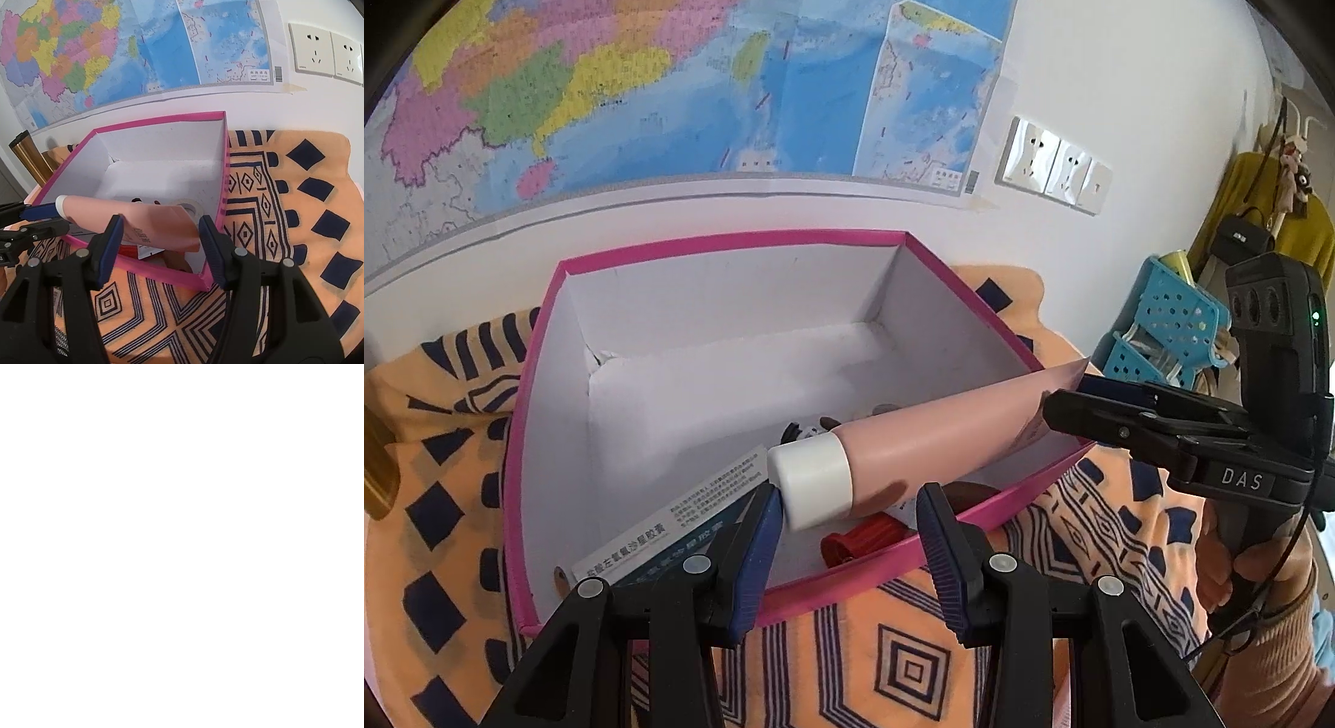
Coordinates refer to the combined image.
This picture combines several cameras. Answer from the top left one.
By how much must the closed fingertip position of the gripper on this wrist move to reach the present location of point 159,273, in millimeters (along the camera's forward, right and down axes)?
(6, -2, 49)

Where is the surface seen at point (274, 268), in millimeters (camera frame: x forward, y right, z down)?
(69, 47, 42)

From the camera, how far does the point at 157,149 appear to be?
34.3cm

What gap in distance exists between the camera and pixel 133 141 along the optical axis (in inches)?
13.57

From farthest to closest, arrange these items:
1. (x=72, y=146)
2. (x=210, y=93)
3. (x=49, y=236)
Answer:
(x=72, y=146)
(x=210, y=93)
(x=49, y=236)

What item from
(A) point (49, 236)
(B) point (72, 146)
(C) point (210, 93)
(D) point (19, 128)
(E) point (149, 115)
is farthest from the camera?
(D) point (19, 128)

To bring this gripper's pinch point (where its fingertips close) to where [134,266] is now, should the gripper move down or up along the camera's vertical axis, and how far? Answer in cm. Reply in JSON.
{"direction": "down", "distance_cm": 4.6}

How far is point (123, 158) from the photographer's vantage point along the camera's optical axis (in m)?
0.393

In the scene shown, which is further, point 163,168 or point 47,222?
point 163,168

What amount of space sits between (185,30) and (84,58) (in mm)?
229

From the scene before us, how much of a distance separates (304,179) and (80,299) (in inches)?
13.60

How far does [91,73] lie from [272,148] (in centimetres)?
40.5

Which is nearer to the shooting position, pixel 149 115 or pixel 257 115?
pixel 257 115

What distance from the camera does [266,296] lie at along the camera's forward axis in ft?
0.505

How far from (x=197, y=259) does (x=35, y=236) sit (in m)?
0.192

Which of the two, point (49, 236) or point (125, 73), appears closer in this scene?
point (49, 236)

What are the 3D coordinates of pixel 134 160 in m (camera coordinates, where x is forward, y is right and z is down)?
(0.388, -0.109, -0.049)

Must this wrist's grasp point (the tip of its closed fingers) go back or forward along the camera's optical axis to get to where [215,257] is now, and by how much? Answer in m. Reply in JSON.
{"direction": "back", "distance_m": 0.048}

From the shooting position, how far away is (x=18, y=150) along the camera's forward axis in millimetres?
324

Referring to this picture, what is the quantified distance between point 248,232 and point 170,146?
212 millimetres

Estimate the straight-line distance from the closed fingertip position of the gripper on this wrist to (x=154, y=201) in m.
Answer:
0.169

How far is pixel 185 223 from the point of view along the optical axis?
119 millimetres

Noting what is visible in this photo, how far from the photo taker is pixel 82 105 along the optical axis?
35.7 cm

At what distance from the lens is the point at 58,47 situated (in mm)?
233

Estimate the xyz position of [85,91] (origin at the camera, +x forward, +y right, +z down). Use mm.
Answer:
(322, -225, -219)

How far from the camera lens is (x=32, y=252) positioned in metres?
0.252

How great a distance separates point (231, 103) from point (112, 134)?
0.252 m
